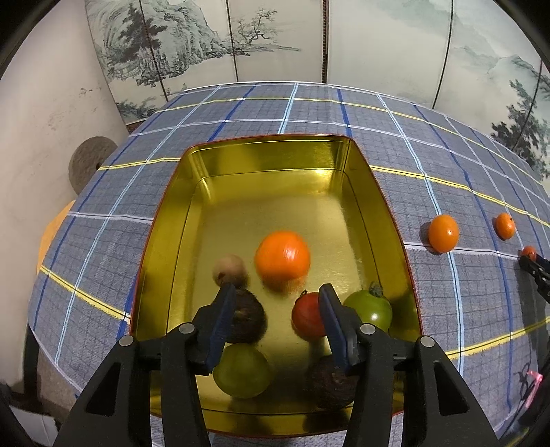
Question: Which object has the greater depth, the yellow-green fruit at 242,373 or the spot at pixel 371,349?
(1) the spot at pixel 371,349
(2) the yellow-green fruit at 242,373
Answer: 2

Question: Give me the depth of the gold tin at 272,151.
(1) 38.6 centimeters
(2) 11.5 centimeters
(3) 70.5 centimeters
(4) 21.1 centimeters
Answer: 4

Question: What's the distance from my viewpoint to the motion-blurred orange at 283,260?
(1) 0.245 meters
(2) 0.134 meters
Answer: 2

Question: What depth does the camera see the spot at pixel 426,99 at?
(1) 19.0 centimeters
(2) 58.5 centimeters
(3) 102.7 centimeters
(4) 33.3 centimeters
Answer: 2

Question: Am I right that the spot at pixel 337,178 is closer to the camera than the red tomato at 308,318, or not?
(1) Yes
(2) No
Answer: 2

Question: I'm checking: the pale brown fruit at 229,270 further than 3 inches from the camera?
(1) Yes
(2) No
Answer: 1

